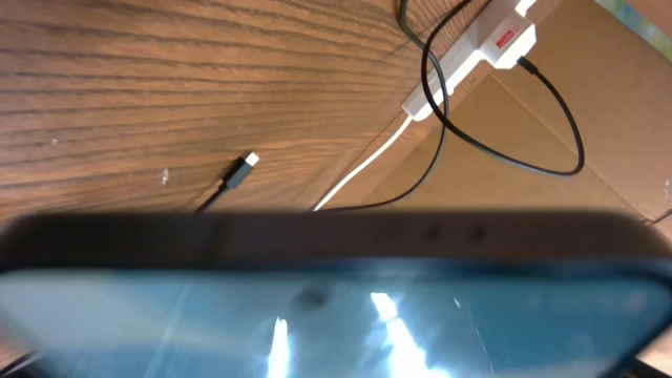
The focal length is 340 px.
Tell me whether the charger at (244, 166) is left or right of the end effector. left
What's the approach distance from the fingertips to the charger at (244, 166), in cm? 14.0cm
